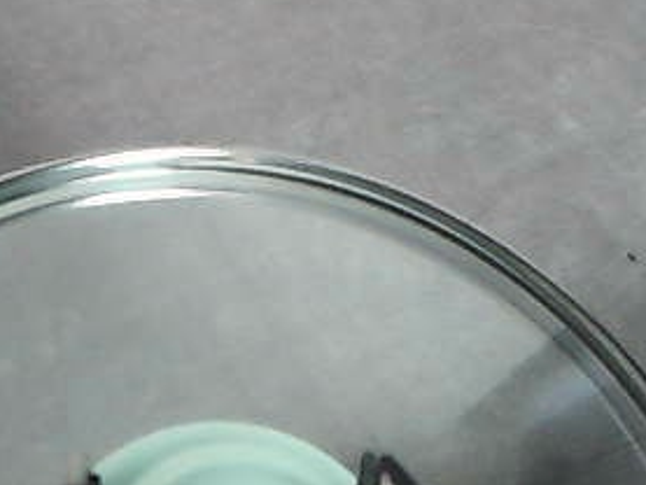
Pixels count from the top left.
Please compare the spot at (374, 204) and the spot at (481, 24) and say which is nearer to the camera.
I'd say the spot at (374, 204).

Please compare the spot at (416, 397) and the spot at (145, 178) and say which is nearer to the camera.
I'd say the spot at (145, 178).

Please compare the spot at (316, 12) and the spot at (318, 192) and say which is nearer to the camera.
I'd say the spot at (318, 192).

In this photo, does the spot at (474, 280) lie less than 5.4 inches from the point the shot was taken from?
No.

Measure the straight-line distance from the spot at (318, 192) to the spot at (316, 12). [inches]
My estimate is 13.9 inches.

